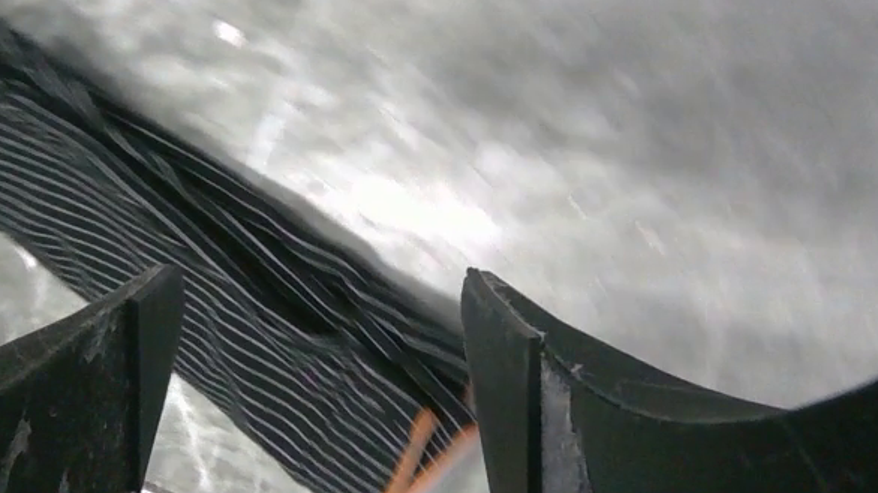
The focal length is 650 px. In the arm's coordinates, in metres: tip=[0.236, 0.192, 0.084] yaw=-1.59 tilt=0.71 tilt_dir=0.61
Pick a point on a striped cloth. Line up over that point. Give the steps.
Striped cloth: pixel (319, 354)
Where the gripper would land: (433, 194)
Error right in the image ~ -0.038 m
Error up in the image ~ -0.064 m
Image right, in the arm's axes = (cos(yaw), sin(yaw)) = (cos(-1.59), sin(-1.59)) = (-0.019, -1.000)
Image up, in the arm's axes = (-sin(yaw), cos(yaw)) = (1.000, -0.019)
Move = error right * image right + error up * image up = -0.038 * (-0.019, -1.000) + (-0.064) * (1.000, -0.019) = (-0.063, 0.039) m
New position = tip + move = (0.236, 0.192) + (-0.063, 0.039) = (0.173, 0.231) m
Distance to move = sqrt((-0.063)**2 + 0.039**2) = 0.074 m
Lined up to begin with (within 0.02 m)? 0.074 >= 0.02, so no
